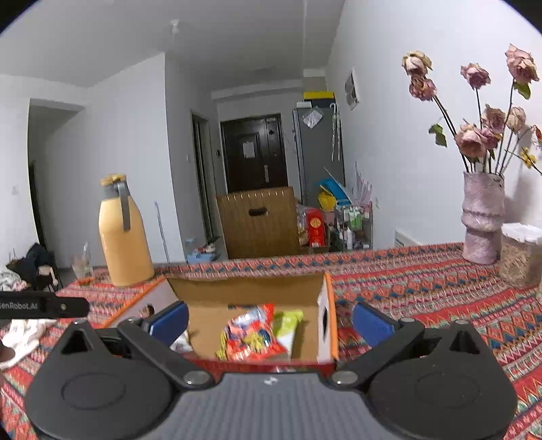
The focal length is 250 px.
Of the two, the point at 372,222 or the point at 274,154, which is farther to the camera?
the point at 274,154

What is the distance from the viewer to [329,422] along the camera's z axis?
0.135 feet

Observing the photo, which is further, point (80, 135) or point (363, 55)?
point (80, 135)

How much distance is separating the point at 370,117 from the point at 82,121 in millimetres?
3540

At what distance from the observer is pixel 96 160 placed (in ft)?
8.48

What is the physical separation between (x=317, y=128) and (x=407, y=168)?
6.236 ft

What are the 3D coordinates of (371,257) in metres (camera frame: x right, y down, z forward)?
(0.267, 0.037, 0.645)

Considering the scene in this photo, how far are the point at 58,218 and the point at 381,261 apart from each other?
13.888 ft

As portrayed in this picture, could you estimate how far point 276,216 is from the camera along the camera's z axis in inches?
49.00

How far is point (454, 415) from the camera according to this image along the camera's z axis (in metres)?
0.03

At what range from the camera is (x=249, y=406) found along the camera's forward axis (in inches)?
1.84

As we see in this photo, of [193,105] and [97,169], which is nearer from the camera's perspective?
[97,169]

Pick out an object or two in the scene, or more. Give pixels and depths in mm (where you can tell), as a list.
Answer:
- red snack bag [252,335]: 312 mm
- green packet [288,325]: 368 mm
- clear jar [520,254]

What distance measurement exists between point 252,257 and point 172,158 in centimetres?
207.0

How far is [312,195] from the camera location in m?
3.02

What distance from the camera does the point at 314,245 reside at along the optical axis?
74.92 inches

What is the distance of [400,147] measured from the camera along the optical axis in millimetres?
1243

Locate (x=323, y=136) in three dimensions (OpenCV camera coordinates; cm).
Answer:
(62.3, -130.6, 283.5)
